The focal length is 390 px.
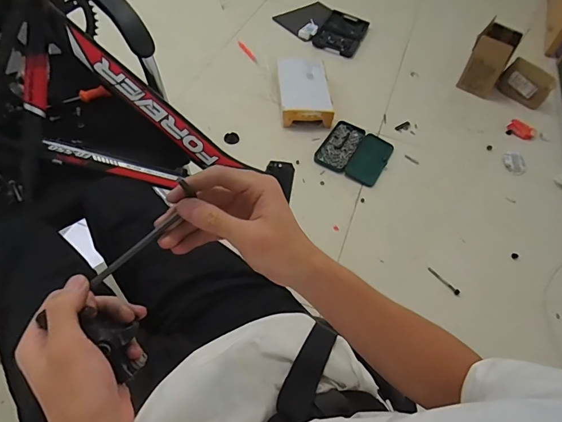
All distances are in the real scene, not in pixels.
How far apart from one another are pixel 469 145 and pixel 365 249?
68.4cm

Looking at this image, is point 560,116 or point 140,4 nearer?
point 560,116

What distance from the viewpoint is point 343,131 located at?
1.495m

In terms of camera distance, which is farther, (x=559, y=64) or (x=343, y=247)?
(x=559, y=64)

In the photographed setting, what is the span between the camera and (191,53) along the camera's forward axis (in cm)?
175.3

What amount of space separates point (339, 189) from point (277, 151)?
0.277 metres

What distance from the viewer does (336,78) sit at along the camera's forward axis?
1.777 m

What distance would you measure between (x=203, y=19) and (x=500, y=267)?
5.445 ft

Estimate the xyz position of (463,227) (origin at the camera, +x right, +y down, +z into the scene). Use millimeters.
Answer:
(629, 56, 1310)

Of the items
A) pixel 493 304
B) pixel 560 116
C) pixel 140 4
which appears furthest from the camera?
pixel 140 4

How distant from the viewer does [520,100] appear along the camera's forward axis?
1660mm

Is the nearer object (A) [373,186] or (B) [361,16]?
(A) [373,186]

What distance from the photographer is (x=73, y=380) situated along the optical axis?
0.271 meters

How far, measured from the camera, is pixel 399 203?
1351 millimetres

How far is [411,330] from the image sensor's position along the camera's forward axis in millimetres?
366

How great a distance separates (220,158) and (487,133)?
4.136ft

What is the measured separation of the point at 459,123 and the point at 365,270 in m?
0.812

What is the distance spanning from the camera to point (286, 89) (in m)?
1.552

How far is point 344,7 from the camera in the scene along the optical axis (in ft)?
6.598

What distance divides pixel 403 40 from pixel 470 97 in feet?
1.411

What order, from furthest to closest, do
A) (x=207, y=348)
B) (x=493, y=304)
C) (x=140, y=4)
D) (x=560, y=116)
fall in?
(x=140, y=4)
(x=560, y=116)
(x=493, y=304)
(x=207, y=348)

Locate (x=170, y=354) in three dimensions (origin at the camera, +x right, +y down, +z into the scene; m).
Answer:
(-0.128, 0.169, 0.474)

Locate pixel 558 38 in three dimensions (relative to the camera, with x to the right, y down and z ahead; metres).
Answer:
(1.360, -0.843, 1.833)
